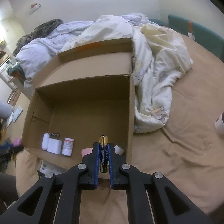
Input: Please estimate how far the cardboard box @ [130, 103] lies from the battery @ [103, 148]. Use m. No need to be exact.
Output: 0.09 metres
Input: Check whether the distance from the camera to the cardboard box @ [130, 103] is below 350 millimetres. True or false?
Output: true
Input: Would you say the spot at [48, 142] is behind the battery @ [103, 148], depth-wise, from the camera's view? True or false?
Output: true
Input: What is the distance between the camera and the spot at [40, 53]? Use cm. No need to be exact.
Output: 43 centimetres
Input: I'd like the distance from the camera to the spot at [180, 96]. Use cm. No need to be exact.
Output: 30 centimetres
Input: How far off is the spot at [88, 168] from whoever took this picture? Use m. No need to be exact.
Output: 0.07 metres
